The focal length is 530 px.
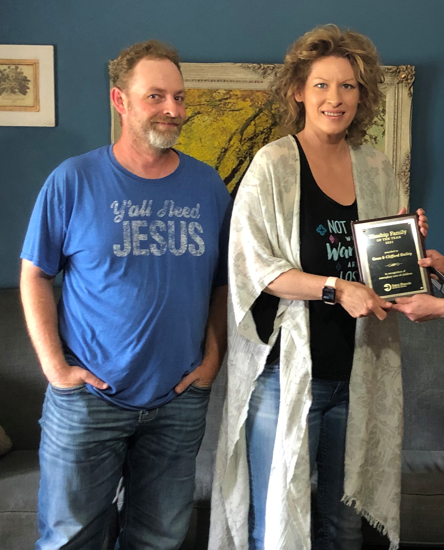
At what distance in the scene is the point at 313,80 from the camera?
144 cm

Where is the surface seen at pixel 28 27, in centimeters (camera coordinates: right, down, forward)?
(-86, -110, 238)

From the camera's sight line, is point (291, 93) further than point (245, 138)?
No

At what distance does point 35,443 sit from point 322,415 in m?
1.31

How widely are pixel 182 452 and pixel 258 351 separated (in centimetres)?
35

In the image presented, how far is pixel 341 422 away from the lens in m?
1.44

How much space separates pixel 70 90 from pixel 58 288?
903mm

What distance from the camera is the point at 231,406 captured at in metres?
1.41

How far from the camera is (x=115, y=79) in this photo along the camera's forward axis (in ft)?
4.93

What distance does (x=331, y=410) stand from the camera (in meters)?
1.45

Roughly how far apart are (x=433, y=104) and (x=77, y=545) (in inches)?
89.0

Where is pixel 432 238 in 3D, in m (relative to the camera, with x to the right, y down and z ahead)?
(1.00, -0.17, 2.53)

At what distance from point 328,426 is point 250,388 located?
10.3 inches

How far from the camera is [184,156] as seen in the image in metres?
1.51

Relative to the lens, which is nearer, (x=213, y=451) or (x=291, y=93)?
(x=291, y=93)

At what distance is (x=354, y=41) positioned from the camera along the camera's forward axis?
1427 mm

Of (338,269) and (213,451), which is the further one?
(213,451)

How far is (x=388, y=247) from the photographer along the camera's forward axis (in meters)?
1.37

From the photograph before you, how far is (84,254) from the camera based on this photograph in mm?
1353

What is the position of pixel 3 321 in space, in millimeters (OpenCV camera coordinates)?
(-953, 204, 2332)

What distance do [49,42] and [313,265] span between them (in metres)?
1.77
